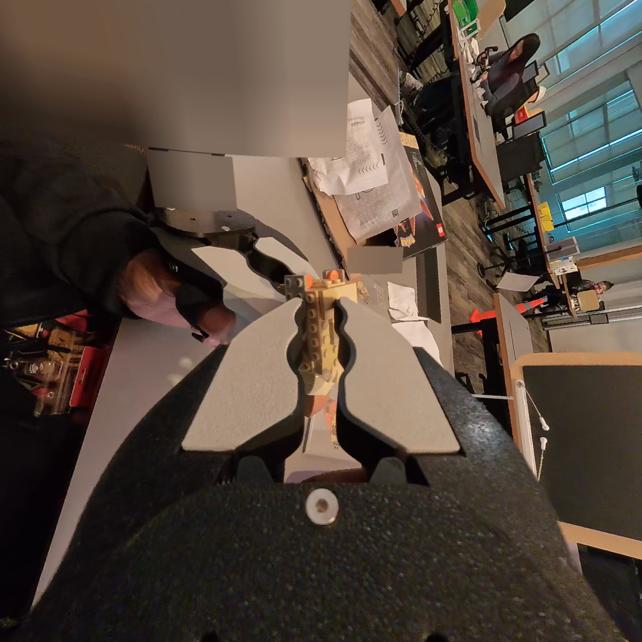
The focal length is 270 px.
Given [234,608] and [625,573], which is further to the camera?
[625,573]

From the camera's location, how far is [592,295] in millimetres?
4597

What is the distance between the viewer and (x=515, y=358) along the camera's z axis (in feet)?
5.53

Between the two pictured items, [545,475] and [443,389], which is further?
[545,475]

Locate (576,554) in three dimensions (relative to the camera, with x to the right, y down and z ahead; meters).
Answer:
(1.557, 1.425, 1.641)

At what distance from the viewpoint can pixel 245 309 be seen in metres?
0.16

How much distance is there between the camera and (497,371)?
1709 millimetres

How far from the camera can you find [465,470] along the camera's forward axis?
60 mm

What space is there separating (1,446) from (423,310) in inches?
27.76

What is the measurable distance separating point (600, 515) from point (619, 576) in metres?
2.05

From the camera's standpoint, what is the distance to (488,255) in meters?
4.49

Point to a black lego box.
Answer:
(426,206)

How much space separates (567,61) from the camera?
16.313 ft

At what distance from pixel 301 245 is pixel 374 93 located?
310.1cm

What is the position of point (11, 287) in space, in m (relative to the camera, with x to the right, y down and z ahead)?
(-0.211, -0.023, 0.183)

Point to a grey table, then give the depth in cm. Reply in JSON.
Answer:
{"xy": [139, 364], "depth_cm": 25.8}

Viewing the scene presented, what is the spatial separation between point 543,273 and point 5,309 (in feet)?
16.04

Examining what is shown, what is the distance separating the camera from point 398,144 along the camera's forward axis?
42.6 centimetres

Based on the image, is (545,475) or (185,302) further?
(545,475)
